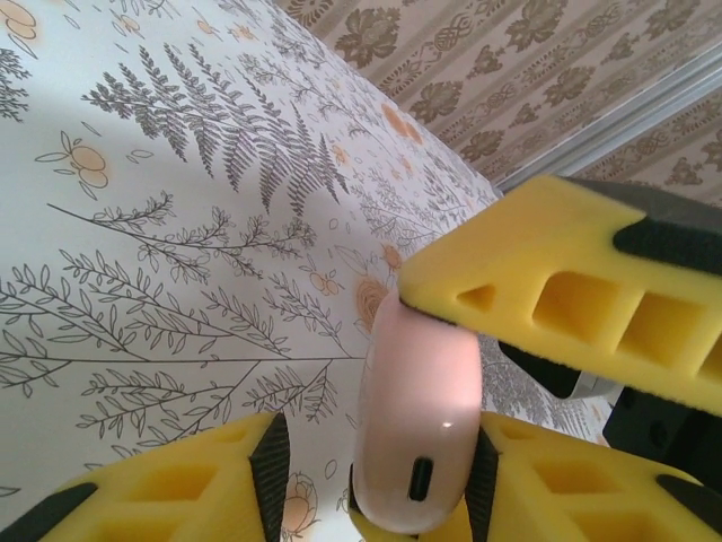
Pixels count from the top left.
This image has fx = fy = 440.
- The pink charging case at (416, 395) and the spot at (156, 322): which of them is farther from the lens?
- the spot at (156, 322)
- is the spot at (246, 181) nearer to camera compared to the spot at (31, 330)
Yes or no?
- no
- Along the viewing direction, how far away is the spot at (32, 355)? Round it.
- about 11 cm
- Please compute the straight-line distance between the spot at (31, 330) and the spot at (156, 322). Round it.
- about 3 cm
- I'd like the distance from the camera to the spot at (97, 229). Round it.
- about 14 cm
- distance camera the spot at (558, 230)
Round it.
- about 6 cm
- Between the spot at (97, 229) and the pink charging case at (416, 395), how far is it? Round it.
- about 12 cm
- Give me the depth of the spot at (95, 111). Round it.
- about 16 cm
